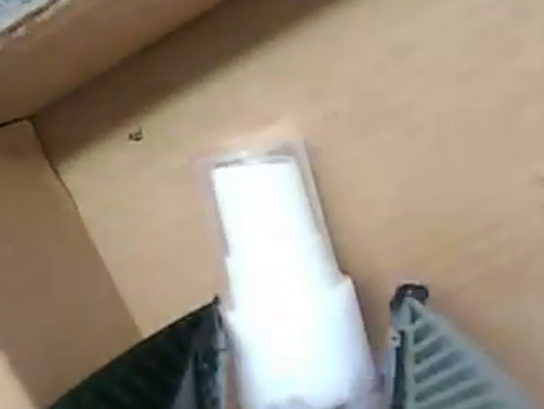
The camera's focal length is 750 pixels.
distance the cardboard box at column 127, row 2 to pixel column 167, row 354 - 2 inches
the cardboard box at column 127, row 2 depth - 4 inches
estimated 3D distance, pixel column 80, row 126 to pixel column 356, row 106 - 2 inches
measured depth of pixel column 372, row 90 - 5 inches
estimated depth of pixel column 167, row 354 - 5 inches
